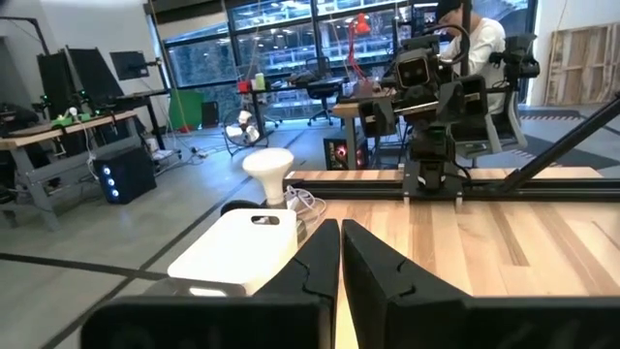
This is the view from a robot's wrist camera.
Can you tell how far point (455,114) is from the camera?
About 45 centimetres from the camera.
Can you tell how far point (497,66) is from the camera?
About 170 centimetres from the camera.
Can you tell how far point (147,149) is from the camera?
About 375 centimetres from the camera.
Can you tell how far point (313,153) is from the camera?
About 338 centimetres from the camera.
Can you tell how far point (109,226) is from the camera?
About 276 centimetres from the camera.
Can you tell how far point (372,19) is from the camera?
About 407 centimetres from the camera.
